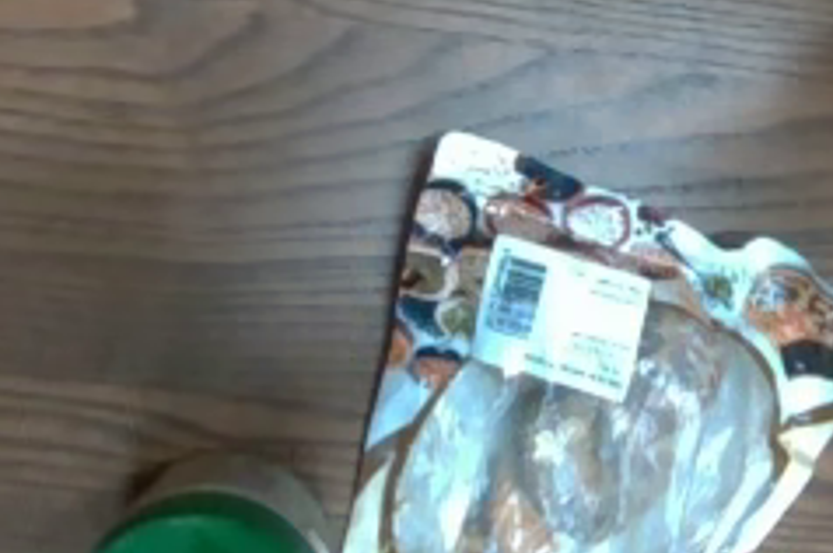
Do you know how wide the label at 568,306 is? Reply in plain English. 4.8 cm or so.
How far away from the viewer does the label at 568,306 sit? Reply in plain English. 34.0 cm, roughly.
